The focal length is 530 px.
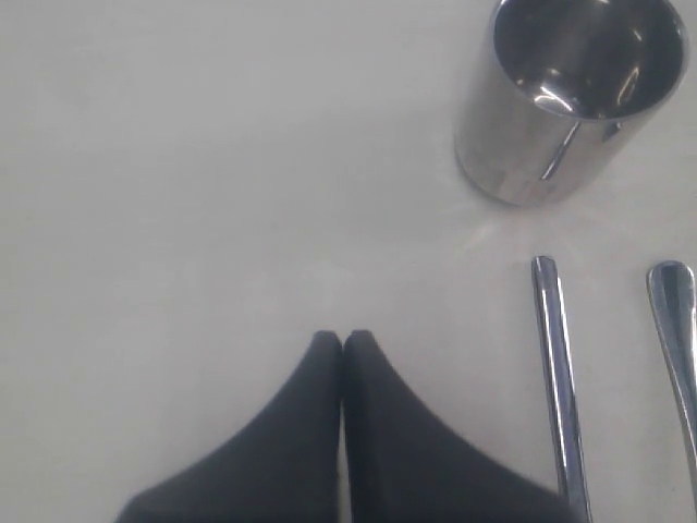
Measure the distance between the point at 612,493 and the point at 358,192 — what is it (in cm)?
16.9

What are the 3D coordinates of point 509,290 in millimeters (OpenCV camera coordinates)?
(75, 24, 249)

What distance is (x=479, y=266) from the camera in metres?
0.25

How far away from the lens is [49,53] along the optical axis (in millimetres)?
306

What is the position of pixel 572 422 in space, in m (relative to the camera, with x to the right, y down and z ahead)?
(0.094, 0.077, 0.225)

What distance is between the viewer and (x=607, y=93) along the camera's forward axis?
0.799 ft

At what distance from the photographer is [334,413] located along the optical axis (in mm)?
85

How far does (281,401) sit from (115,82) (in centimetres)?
26.7

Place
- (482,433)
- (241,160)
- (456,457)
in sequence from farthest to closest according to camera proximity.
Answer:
(241,160) → (482,433) → (456,457)

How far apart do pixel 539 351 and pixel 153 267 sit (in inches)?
7.21

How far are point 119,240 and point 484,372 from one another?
183 millimetres

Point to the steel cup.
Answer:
[566, 92]

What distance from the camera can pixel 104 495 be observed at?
223 mm

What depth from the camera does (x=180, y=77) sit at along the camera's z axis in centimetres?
29.8

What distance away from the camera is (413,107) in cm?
28.7

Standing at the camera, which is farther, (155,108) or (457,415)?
(155,108)

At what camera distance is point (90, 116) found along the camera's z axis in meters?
0.29

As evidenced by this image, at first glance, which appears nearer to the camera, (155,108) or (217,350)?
(217,350)
